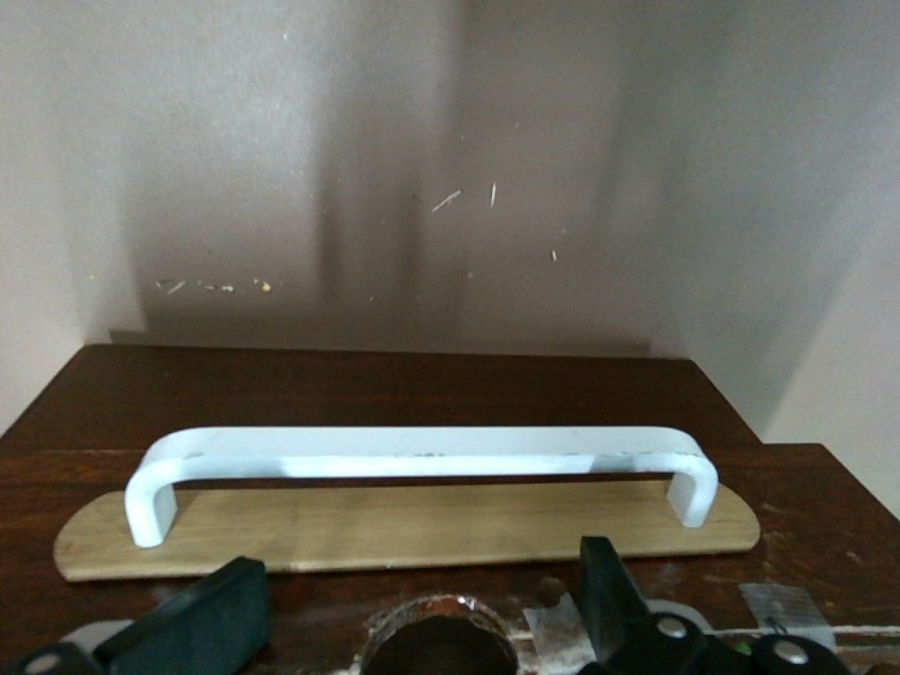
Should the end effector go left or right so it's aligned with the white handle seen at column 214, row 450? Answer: left
